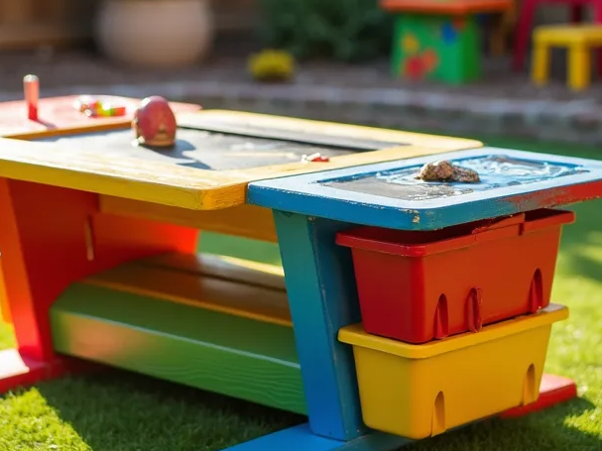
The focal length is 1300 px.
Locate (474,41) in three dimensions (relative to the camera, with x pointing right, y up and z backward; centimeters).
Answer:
(107, 114, -807)

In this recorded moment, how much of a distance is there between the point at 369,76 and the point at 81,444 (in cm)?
573

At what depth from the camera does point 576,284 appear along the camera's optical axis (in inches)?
166

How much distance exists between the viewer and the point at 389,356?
2705mm

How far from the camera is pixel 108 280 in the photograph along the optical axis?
3544 millimetres

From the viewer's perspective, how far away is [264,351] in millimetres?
2987

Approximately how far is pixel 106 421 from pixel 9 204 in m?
0.65

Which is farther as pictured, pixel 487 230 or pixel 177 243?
pixel 177 243

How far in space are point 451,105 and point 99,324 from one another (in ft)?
13.6

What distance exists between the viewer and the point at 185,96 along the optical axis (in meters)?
7.67

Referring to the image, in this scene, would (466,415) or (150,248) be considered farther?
(150,248)

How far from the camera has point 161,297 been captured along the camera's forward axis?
3.37m

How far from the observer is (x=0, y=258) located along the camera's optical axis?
11.3 ft

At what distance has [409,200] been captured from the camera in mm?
2497

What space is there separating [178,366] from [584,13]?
6540 millimetres

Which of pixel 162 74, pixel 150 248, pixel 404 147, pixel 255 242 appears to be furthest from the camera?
pixel 162 74

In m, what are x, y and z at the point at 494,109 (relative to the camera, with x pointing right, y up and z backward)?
(1.03, 0.62, -6.97)

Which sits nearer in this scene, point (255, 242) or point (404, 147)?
point (404, 147)

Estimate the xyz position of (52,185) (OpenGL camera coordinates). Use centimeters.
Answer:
(-64, 10, -335)

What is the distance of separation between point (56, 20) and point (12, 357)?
249 inches

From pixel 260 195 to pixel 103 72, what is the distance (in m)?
6.09

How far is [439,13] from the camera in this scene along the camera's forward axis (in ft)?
26.1

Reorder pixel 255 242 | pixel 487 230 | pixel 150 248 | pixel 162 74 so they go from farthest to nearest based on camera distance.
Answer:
pixel 162 74 > pixel 255 242 > pixel 150 248 > pixel 487 230
